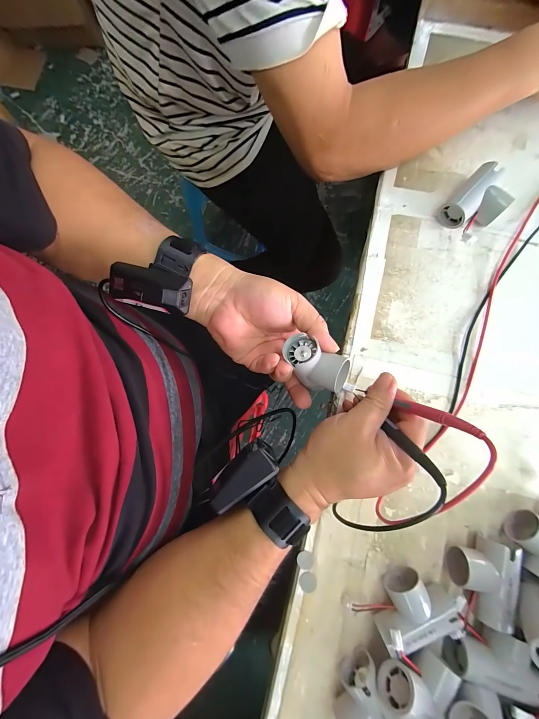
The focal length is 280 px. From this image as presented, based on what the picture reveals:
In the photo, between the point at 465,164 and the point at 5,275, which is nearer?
the point at 5,275

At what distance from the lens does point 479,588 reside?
0.266m

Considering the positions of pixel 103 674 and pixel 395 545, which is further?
pixel 395 545

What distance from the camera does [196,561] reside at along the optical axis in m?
0.240

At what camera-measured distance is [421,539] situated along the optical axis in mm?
300

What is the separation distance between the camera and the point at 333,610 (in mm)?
290

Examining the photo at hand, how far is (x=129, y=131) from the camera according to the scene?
1.279m

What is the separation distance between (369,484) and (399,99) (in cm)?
39.6

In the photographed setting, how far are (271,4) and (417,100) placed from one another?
0.172 m

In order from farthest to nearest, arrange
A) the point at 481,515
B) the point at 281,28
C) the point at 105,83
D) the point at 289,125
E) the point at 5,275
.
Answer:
the point at 105,83, the point at 289,125, the point at 481,515, the point at 281,28, the point at 5,275

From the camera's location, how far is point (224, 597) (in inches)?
8.72

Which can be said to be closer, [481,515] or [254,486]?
[254,486]

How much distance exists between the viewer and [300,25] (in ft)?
0.877

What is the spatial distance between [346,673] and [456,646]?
0.368 feet

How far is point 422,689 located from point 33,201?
1.713ft

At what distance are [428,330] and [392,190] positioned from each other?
18.6cm

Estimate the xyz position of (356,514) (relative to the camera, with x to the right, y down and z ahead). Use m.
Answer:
(0.093, 0.167, 0.303)

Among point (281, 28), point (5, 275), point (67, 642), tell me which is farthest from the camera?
point (281, 28)

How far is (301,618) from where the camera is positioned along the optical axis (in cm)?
28.8

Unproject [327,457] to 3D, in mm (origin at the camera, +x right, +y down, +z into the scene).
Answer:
(48, 82, 236)

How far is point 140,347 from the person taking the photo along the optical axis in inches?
11.03

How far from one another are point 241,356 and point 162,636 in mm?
231

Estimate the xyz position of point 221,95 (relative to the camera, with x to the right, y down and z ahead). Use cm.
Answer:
(-8.2, -43.9, 48.2)
